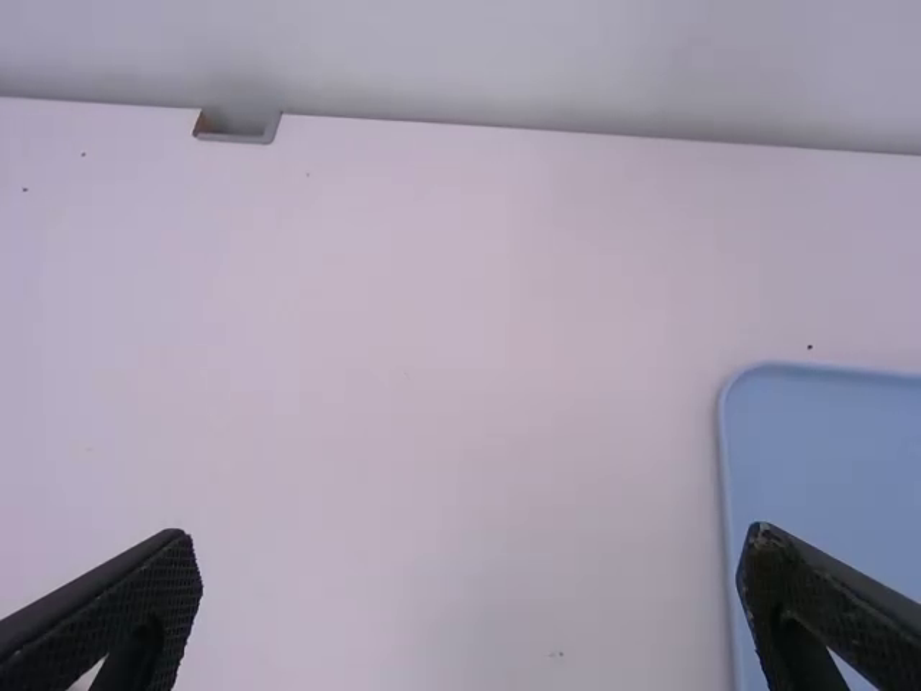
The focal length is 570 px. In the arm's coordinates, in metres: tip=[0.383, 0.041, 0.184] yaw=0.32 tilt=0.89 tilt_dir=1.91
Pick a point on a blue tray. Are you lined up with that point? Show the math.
Blue tray: pixel (842, 467)
Spot straight below the gripper: (479, 596)
Offset right in the image ~ 0.208 m
Offset up in the image ~ 0.065 m
Image right, in the arm's axes = (cos(yaw), sin(yaw)) = (cos(0.32), sin(0.32)) = (0.949, 0.315)
Image up, in the arm's axes = (-sin(yaw), cos(yaw)) = (-0.315, 0.949)
Move = offset right * image right + offset up * image up = 0.208 * (0.949, 0.315) + 0.065 * (-0.315, 0.949) = (0.177, 0.127) m
New position = tip + move = (0.383, 0.041) + (0.177, 0.127) = (0.560, 0.168) m
Distance to move = sqrt(0.177**2 + 0.127**2) = 0.218 m
Lined up (within 0.02 m)? 0.218 >= 0.02, so no
